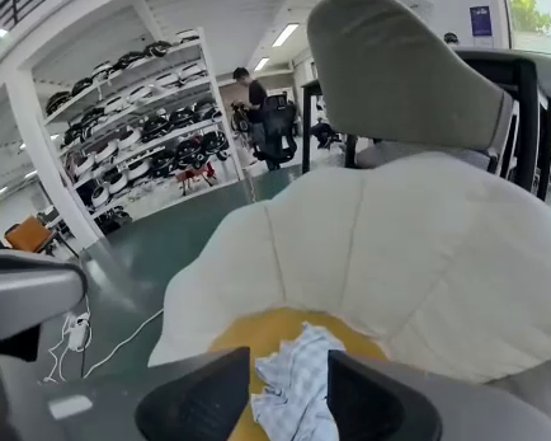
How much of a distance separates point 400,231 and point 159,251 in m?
1.456

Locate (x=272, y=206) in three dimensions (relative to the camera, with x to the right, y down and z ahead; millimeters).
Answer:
(-8, -36, 495)

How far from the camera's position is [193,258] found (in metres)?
1.073

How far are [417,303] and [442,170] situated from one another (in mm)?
229

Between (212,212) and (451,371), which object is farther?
(212,212)

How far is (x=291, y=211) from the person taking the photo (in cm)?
45.9

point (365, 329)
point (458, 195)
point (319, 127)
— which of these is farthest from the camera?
point (319, 127)

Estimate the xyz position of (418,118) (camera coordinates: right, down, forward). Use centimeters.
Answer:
(24.9, -19.5, 28.5)

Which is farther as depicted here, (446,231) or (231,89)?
(231,89)

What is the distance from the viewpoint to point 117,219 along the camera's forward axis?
85.30 inches

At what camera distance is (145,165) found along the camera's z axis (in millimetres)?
1971

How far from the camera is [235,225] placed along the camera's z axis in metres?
0.499

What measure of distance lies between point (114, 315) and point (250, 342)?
3.206 ft

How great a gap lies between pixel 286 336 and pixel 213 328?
0.572 feet

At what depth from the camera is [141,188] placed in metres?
1.973

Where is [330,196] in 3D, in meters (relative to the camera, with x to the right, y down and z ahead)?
(0.121, -0.056, 0.419)

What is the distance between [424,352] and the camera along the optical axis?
0.674ft

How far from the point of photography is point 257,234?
48.0cm

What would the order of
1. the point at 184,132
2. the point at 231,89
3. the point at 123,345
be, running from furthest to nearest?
the point at 231,89 → the point at 184,132 → the point at 123,345

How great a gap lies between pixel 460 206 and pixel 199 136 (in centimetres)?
246.0

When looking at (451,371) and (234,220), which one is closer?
(451,371)

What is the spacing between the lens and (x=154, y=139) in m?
1.821

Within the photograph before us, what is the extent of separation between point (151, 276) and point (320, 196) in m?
1.105
